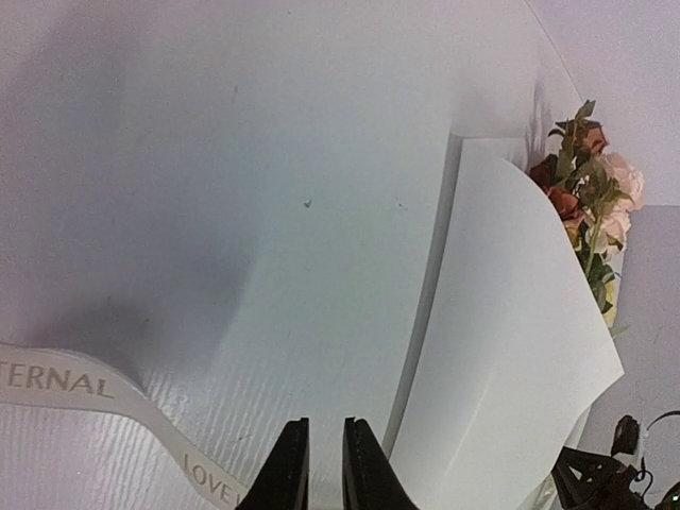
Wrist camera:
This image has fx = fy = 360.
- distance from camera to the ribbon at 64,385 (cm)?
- 11.0 cm
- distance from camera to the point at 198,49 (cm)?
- 13.5 cm
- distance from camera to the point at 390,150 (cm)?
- 20.0 cm
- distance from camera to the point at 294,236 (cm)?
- 16.8 cm
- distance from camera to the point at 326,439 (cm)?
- 18.4 cm
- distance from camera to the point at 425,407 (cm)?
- 20.8 cm
